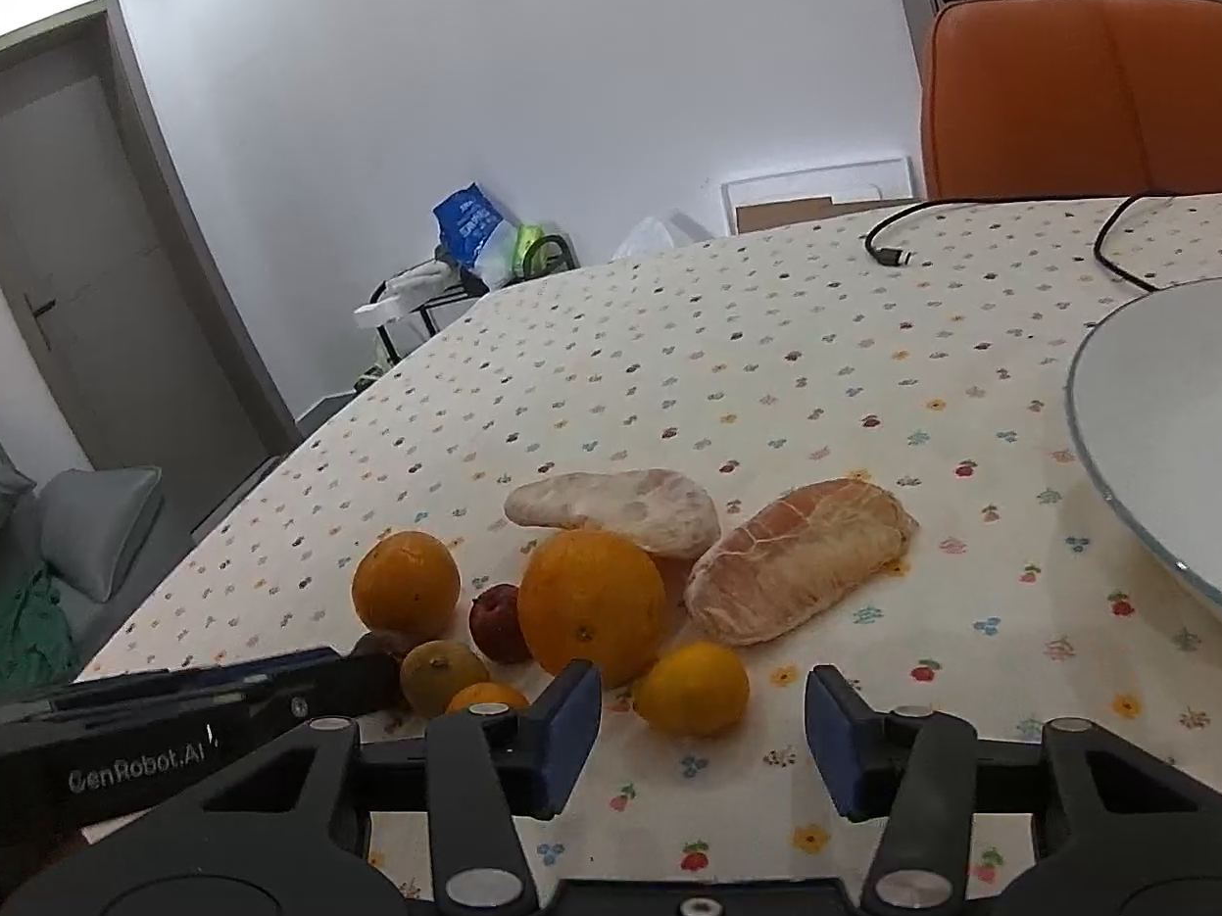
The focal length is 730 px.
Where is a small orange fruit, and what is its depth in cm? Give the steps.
Pixel: (590, 597)
Edges: (520, 587), (664, 624)
Span in pixels = sqrt((664 - 520)**2 + (624 - 587)**2) = 149 px
Physical span ~ 4.0 cm
Depth = focal length * physical span / span in pixels = 730 * 4.0 / 149 = 19.6 cm
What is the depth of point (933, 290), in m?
0.363
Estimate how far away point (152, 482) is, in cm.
124.3
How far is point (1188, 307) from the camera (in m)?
0.220
